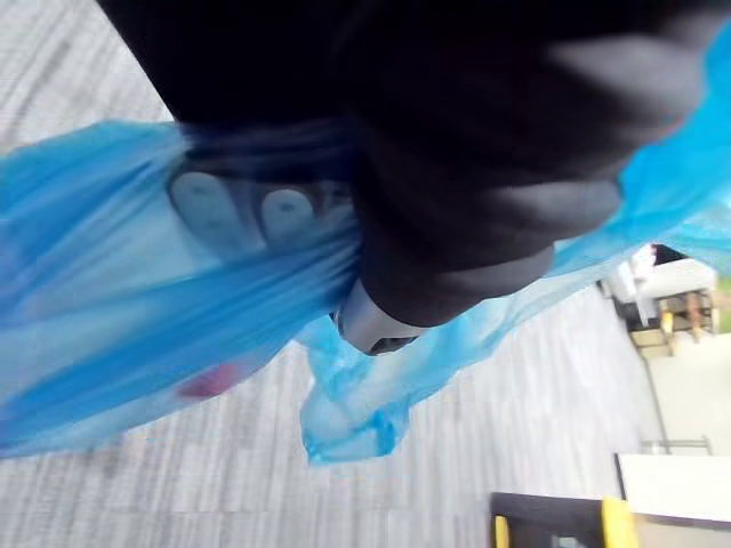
**Question:** The spot at pixel <347, 304> and the spot at pixel <142, 234>: distance? (in mm) A rough figure will do. Number only.
**Answer:** 50

**Question:** Taking depth into account, what's the distance between the spot at pixel <340, 155> and the spot at pixel <99, 373>? (in mm) A rough figure will do. Number only.
**Answer:** 78

**Question:** What's the depth to the spot at pixel <142, 234>? (in mm) A rough figure will do. Number only.
**Answer:** 74

**Question:** Estimate the distance between the camera and the spot at pixel <99, 373>. (in mm) A rough figure will do. Number only.
**Answer:** 84

**Question:** Could you check if the spot at pixel <279, 190> is closer to the camera than 40 millimeters?
**Answer:** No

**Question:** The spot at pixel <340, 155> — depth? (in mm) A rough figure will do. Number only.
**Answer:** 72

**Question:** Can you tell how far the spot at pixel <593, 274> is from the camera? (in mm) A rough figure will do. Number only.
**Answer:** 128

